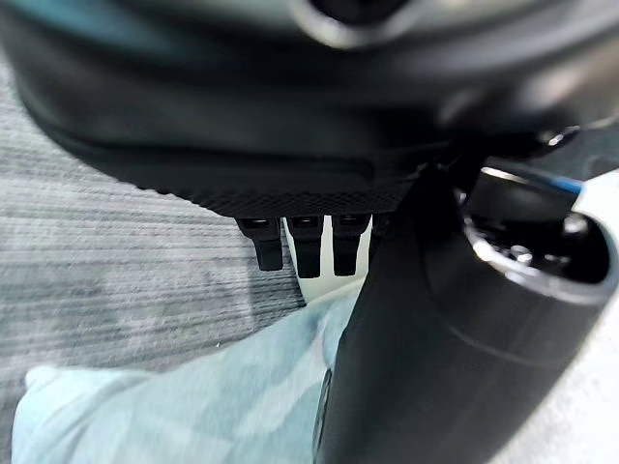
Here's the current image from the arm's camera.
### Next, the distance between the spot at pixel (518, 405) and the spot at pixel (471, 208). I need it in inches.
Looks like 1.9 inches.

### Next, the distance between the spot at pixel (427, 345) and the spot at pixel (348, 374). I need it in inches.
Looks like 1.3 inches.

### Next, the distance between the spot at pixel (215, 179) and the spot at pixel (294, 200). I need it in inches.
Looks like 0.9 inches.

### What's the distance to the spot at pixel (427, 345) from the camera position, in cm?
Maybe 6.8 centimeters.

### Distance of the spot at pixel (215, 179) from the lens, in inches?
That's 2.7 inches.

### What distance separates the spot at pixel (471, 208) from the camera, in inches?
The depth is 2.3 inches.

